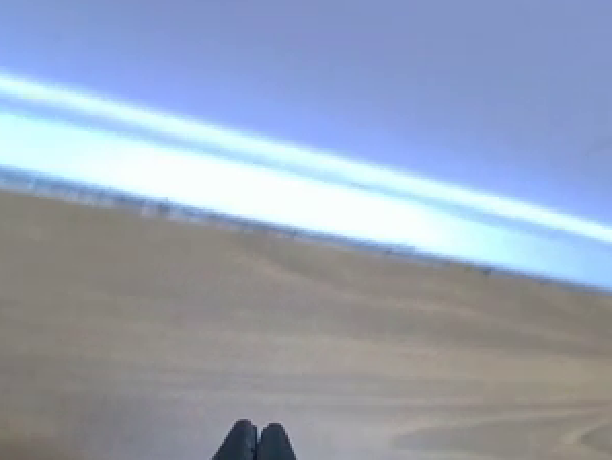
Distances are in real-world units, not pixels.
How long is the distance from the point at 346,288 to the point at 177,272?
66 millimetres

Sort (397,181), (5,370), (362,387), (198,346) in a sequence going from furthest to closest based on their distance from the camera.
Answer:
1. (397,181)
2. (362,387)
3. (198,346)
4. (5,370)

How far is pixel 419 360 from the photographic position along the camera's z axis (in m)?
0.31

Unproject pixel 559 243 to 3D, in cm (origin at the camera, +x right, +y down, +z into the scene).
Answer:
(11.2, 0.7, 36.1)

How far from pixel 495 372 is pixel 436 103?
0.407 ft

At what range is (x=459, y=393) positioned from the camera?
31.3 cm

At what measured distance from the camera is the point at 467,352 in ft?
1.05

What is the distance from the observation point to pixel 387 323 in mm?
303

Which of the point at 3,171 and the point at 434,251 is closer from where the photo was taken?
the point at 3,171

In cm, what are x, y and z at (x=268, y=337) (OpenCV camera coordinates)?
(-1.3, 3.8, 27.7)

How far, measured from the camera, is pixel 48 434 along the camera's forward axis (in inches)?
9.17

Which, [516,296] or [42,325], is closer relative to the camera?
[42,325]

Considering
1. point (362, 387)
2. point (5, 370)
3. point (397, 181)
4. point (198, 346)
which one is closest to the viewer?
point (5, 370)

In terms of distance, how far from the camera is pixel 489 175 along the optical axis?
31.5cm

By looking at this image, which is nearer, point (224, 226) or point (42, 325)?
point (42, 325)

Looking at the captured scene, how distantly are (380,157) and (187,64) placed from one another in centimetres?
9.1

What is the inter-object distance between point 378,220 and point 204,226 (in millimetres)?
74

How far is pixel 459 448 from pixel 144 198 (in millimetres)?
153

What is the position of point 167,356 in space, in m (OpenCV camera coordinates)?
(-0.045, 0.041, 0.257)

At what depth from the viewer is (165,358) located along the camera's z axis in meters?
0.26

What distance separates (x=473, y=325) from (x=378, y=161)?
0.256 ft

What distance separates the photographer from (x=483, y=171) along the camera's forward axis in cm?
31.3

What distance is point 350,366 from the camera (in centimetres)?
29.0
